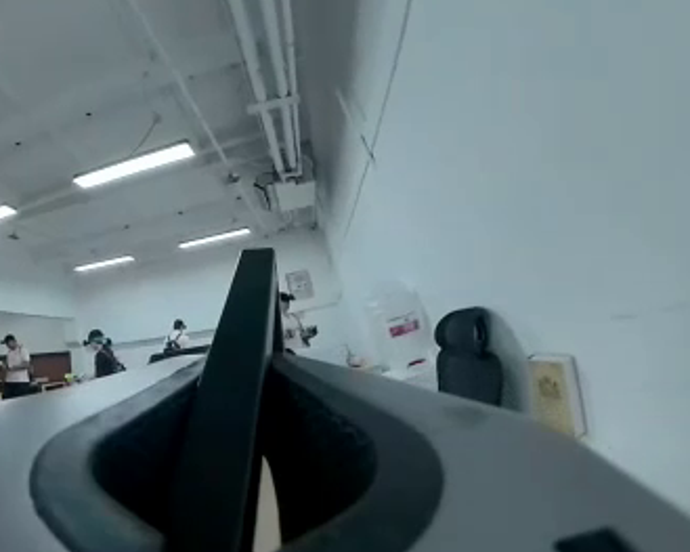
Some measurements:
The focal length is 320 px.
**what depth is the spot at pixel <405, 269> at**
215 cm

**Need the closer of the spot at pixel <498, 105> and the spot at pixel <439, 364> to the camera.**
the spot at pixel <498, 105>

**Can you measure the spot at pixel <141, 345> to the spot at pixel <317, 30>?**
559 cm

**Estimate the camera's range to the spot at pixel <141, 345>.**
498 cm

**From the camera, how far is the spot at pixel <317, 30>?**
200 cm

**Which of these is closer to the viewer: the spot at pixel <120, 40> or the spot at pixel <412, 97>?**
the spot at pixel <412, 97>

